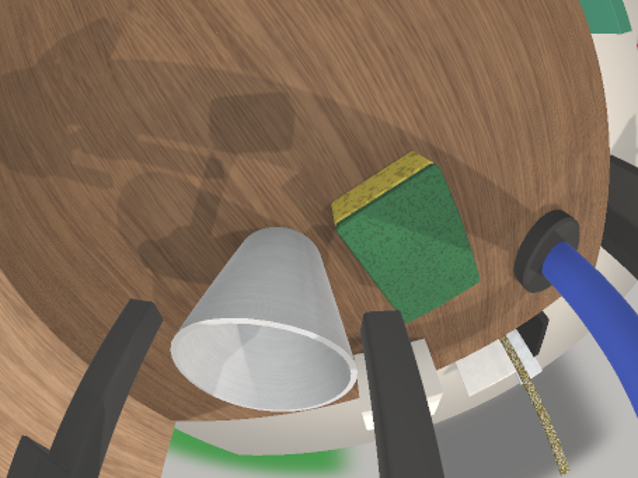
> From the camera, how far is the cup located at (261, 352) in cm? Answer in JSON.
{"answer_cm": 16.0}
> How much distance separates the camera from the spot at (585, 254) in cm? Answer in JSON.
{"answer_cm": 20.6}
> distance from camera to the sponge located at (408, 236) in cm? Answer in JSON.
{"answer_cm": 13.8}
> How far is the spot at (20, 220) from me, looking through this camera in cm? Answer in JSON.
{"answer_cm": 15.7}
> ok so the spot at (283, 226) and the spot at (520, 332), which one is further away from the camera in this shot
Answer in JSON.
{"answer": "spot at (520, 332)"}
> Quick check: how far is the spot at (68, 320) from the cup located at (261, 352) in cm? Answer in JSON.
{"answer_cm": 36.3}
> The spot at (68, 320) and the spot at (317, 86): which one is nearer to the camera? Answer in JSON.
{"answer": "spot at (317, 86)"}
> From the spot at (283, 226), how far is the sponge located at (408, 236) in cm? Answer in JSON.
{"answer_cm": 8.3}
